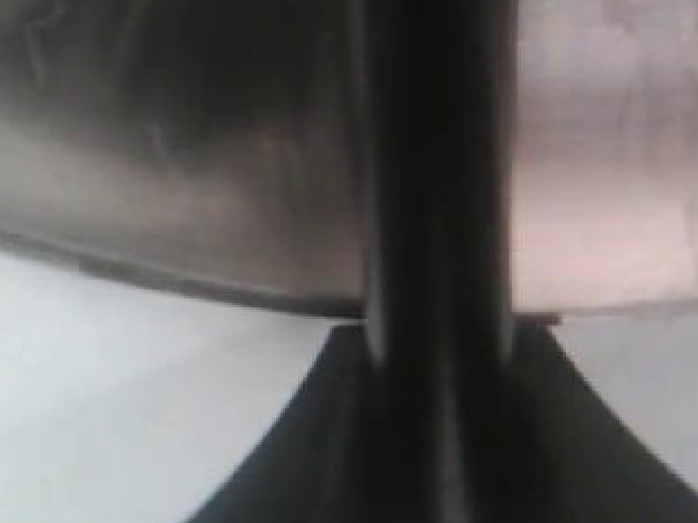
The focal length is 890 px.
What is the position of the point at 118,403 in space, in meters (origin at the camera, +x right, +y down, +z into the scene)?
(-0.033, 0.020, 0.133)

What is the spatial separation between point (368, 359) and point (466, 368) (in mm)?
13

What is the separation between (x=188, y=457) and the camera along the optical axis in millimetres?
141

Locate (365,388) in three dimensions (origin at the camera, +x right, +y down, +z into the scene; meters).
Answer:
(0.002, 0.015, 0.105)

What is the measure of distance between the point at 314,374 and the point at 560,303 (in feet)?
0.13

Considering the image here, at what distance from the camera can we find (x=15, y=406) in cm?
13.2

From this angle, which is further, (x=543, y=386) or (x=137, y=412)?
(x=137, y=412)

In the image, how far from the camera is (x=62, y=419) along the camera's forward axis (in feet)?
0.44

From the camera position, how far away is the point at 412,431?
108 millimetres

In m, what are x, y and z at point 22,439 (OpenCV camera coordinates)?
(-0.047, 0.026, 0.137)

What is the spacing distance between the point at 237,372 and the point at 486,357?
4.0 centimetres

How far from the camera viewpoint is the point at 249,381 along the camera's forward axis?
0.13 m

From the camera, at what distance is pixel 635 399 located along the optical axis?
0.14 meters

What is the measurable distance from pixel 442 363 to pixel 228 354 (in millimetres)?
36

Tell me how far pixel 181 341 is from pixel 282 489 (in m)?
0.05

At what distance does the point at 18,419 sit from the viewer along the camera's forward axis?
0.13 metres

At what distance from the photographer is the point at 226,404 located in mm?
134

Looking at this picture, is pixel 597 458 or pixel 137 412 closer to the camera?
pixel 597 458

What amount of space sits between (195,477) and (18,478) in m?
0.03

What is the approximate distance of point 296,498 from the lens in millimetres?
81

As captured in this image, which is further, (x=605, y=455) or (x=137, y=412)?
(x=137, y=412)
